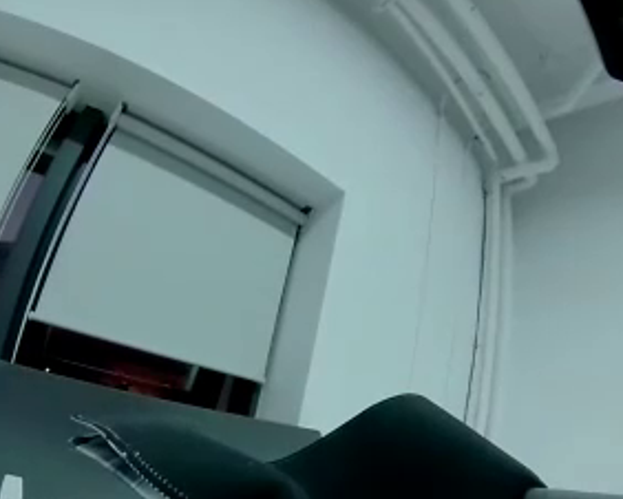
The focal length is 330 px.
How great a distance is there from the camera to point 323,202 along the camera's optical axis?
1.210 metres

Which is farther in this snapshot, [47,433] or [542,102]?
[542,102]

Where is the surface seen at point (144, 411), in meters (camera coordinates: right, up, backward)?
(-0.310, -0.280, -0.515)

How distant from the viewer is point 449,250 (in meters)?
1.596

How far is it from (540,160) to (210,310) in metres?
2.067

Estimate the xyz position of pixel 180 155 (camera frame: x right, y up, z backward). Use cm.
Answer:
(-38.5, 29.7, -100.7)

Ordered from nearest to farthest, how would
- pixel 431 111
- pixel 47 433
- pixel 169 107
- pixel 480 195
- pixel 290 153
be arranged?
pixel 47 433, pixel 169 107, pixel 290 153, pixel 431 111, pixel 480 195

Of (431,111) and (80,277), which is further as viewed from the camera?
(431,111)

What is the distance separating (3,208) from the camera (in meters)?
0.643

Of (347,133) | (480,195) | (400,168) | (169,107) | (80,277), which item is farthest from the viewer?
(480,195)

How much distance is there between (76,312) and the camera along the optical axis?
71.0cm

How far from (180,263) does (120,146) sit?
384mm

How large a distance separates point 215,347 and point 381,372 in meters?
0.563

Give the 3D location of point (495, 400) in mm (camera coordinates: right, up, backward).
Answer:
(976, -717, -1482)

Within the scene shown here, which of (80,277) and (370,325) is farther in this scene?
(370,325)

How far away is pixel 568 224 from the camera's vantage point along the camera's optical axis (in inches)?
72.01

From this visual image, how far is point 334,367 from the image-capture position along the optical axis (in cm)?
93.2

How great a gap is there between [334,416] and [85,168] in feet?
3.262

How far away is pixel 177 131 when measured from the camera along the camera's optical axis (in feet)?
3.271

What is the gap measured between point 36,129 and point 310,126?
0.789 meters

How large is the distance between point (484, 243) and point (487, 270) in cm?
18.1

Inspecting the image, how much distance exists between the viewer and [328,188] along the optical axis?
3.760 ft

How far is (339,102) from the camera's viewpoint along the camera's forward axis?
128.9 centimetres
